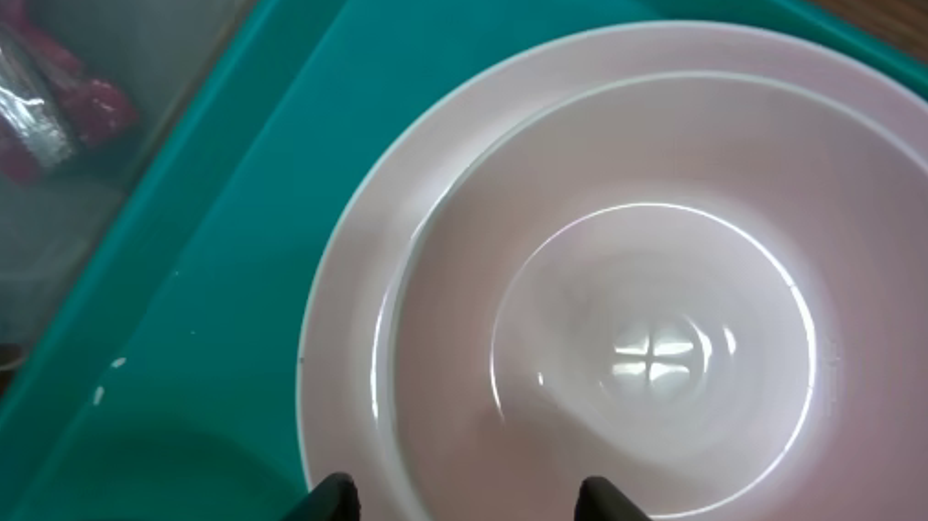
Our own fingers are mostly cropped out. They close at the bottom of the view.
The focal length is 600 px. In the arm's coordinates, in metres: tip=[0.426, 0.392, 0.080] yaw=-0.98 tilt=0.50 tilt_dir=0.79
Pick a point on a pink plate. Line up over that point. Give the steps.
Pink plate: pixel (342, 358)
Going straight down, the gripper lands at: (492, 429)
Gap right in the image ≈ -0.042 m
Gap up in the image ≈ 0.020 m
Image right, in the arm's axes = (cos(yaw), sin(yaw)) = (cos(-0.98), sin(-0.98)) = (0.557, -0.830)
Image up, in the arm's axes = (-sin(yaw), cos(yaw)) = (0.830, 0.557)
Move = gap right * image right + gap up * image up = -0.042 * (0.557, -0.830) + 0.020 * (0.830, 0.557) = (-0.007, 0.046) m
Target = tip + move = (0.426, 0.392) + (-0.007, 0.046) = (0.419, 0.438) m
Length of the move = sqrt((-0.007)^2 + 0.046^2) = 0.047 m
Lined up before moving (within 0.02 m)? 0.047 >= 0.02, so no
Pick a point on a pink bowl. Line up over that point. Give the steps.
Pink bowl: pixel (653, 358)
Going straight down, the gripper lands at: (492, 429)
Gap right in the image ≈ 0.044 m
Gap up in the image ≈ 0.021 m
Image right, in the arm's axes = (cos(yaw), sin(yaw)) = (cos(-0.98), sin(-0.98)) = (0.557, -0.830)
Image up, in the arm's axes = (-sin(yaw), cos(yaw)) = (0.830, 0.557)
Move = gap right * image right + gap up * image up = 0.044 * (0.557, -0.830) + 0.021 * (0.830, 0.557) = (0.042, -0.025) m
Target = tip + move = (0.426, 0.392) + (0.042, -0.025) = (0.468, 0.367) m
Length of the move = sqrt(0.042^2 + (-0.025)^2) = 0.049 m
Lined up before moving (within 0.02 m)? 0.049 >= 0.02, so no
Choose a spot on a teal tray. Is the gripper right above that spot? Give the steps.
Teal tray: pixel (197, 329)
Going straight down, the gripper lands at: (492, 429)
Gap right in the image ≈ -0.093 m
Gap up in the image ≈ 0.028 m
Image right, in the arm's axes = (cos(yaw), sin(yaw)) = (cos(-0.98), sin(-0.98)) = (0.557, -0.830)
Image up, in the arm's axes = (-sin(yaw), cos(yaw)) = (0.830, 0.557)
Move = gap right * image right + gap up * image up = -0.093 * (0.557, -0.830) + 0.028 * (0.830, 0.557) = (-0.029, 0.093) m
Target = tip + move = (0.426, 0.392) + (-0.029, 0.093) = (0.397, 0.485) m
Length of the move = sqrt((-0.029)^2 + 0.093^2) = 0.097 m
Lined up (within 0.02 m)? 0.097 >= 0.02, so no
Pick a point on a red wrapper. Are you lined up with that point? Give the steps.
Red wrapper: pixel (22, 88)
Going straight down, the gripper lands at: (492, 429)
Gap right in the image ≈ -0.133 m
Gap up in the image ≈ 0.096 m
Image right, in the arm's axes = (cos(yaw), sin(yaw)) = (cos(-0.98), sin(-0.98)) = (0.557, -0.830)
Image up, in the arm's axes = (-sin(yaw), cos(yaw)) = (0.830, 0.557)
Move = gap right * image right + gap up * image up = -0.133 * (0.557, -0.830) + 0.096 * (0.830, 0.557) = (0.006, 0.164) m
Target = tip + move = (0.426, 0.392) + (0.006, 0.164) = (0.432, 0.556) m
Length of the move = sqrt(0.006^2 + 0.164^2) = 0.164 m
Lined up (within 0.02 m)? 0.164 >= 0.02, so no
